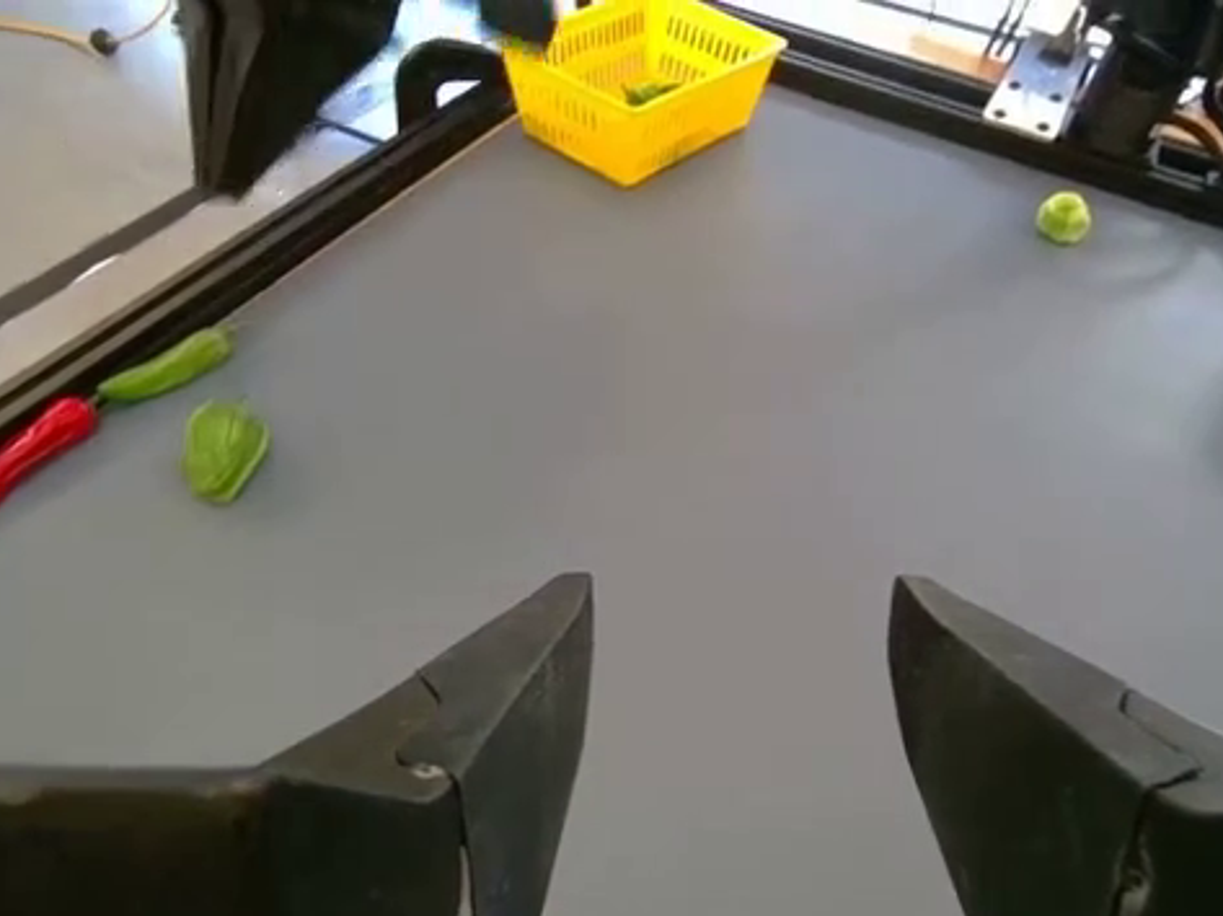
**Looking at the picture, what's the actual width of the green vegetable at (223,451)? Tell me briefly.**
Just about 2.9 centimetres.

